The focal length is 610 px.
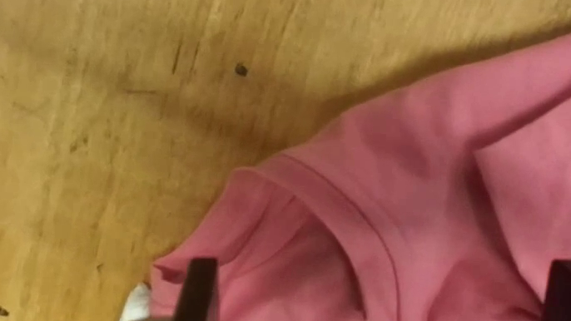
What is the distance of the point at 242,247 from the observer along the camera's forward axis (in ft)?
0.780

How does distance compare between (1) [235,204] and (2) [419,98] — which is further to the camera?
(1) [235,204]

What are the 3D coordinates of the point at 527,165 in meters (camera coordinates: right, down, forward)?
(0.081, 0.002, 0.207)

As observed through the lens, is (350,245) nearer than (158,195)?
Yes

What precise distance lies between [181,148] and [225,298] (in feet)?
0.206

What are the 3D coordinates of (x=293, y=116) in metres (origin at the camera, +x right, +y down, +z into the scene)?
(0.003, -0.017, 0.236)

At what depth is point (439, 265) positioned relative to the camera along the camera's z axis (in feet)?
0.712

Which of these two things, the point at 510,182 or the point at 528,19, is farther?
the point at 528,19

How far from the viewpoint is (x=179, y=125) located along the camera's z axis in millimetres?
233

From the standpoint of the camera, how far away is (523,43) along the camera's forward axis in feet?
0.769

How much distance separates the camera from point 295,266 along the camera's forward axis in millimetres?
229

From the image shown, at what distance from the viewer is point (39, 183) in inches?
9.28

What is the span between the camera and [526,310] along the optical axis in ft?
0.703

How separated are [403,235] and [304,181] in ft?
0.128

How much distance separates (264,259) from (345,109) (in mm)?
66

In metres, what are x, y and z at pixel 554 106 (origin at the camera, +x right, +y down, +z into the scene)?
(0.091, -0.018, 0.212)

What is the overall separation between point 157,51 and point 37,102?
0.049m

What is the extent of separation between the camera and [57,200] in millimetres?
238

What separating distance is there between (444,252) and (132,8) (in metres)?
0.141

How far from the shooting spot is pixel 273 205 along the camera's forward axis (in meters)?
0.231

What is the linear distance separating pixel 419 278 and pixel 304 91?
0.265 ft
